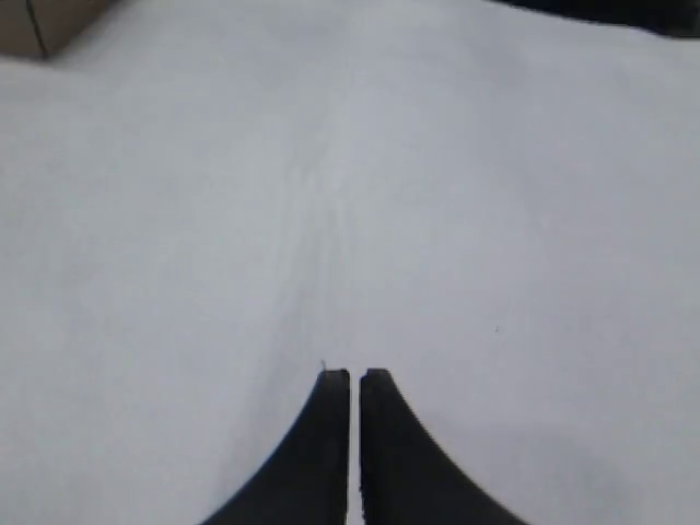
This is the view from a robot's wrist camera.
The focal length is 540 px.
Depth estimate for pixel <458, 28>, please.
447 mm

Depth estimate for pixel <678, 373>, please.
229 mm

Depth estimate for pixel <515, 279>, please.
253 mm

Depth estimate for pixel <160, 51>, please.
370 mm

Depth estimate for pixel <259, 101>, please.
345 mm

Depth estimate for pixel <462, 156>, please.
315 mm

